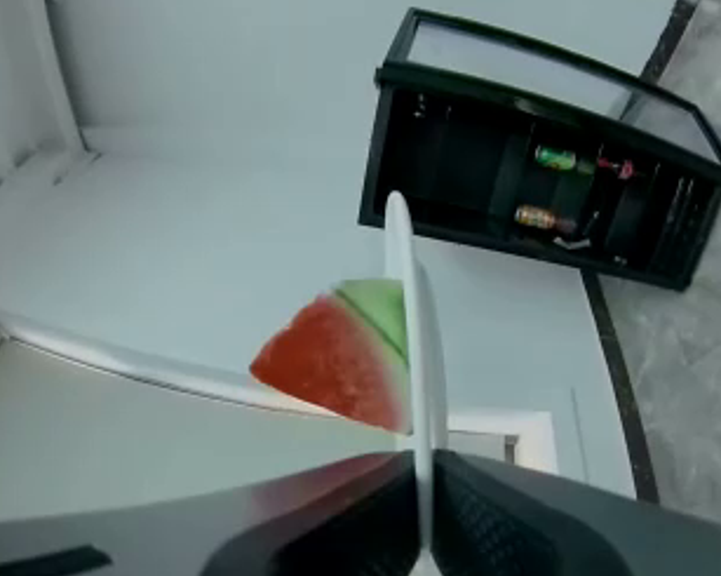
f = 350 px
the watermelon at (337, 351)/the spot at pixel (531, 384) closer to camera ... The watermelon at (337, 351).
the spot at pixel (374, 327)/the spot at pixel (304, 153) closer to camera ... The spot at pixel (374, 327).
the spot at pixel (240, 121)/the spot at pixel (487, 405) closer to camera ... The spot at pixel (487, 405).
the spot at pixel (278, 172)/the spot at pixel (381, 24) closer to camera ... The spot at pixel (381, 24).
